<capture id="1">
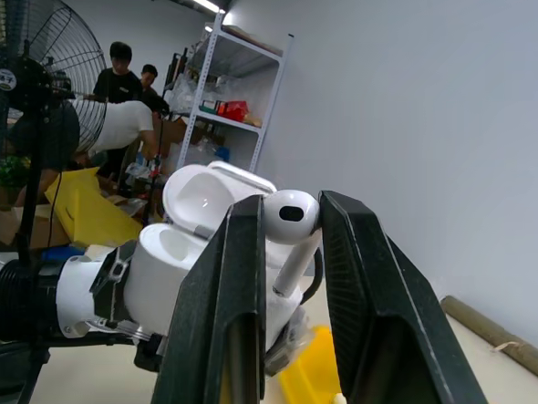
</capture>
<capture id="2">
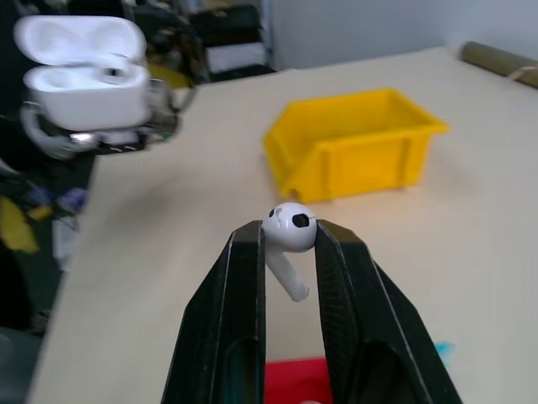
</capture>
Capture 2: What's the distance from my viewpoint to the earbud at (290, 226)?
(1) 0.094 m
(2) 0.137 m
(1)

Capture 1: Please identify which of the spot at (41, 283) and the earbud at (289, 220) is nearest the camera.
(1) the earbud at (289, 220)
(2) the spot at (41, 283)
(1)

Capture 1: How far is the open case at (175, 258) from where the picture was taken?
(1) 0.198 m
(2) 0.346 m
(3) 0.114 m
(1)

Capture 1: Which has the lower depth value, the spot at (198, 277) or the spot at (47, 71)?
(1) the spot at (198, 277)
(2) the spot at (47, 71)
(1)

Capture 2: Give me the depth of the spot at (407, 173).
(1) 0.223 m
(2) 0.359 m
(2)

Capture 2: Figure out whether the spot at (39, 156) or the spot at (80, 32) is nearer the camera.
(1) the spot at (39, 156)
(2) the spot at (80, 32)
(2)

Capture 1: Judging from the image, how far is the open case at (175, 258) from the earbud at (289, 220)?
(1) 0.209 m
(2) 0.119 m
(2)

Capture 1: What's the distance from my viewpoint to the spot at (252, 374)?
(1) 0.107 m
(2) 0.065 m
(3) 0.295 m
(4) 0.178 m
(2)

